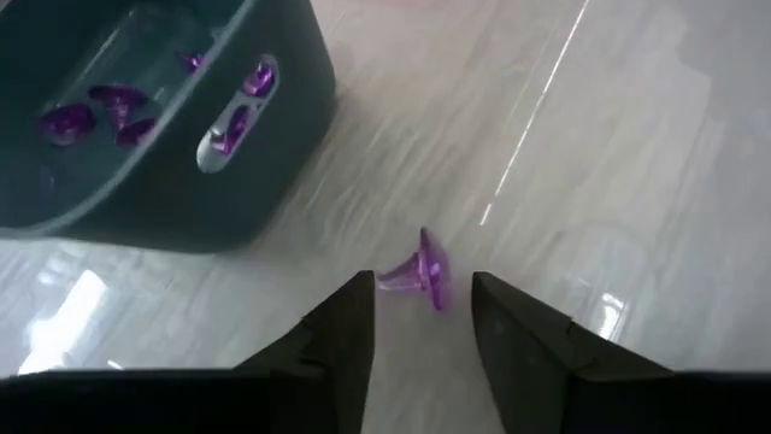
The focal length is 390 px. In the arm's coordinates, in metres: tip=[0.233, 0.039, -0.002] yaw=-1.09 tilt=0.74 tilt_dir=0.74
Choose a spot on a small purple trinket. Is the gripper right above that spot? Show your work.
Small purple trinket: pixel (421, 271)
Spot straight below the gripper: (427, 291)
Offset right in the image ~ -0.002 m
Offset up in the image ~ 0.007 m
Image right, in the arm's axes = (cos(yaw), sin(yaw)) = (cos(-1.09), sin(-1.09)) = (0.462, -0.887)
Image up, in the arm's axes = (-sin(yaw), cos(yaw)) = (0.887, 0.462)
Move = offset right * image right + offset up * image up = -0.002 * (0.462, -0.887) + 0.007 * (0.887, 0.462) = (0.005, 0.005) m
Goal = tip + move = (0.233, 0.039) + (0.005, 0.005) = (0.238, 0.044) m
Length of the move = sqrt(0.005**2 + 0.005**2) = 0.007 m
Lined up (within 0.02 m)? 0.007 < 0.02, so yes
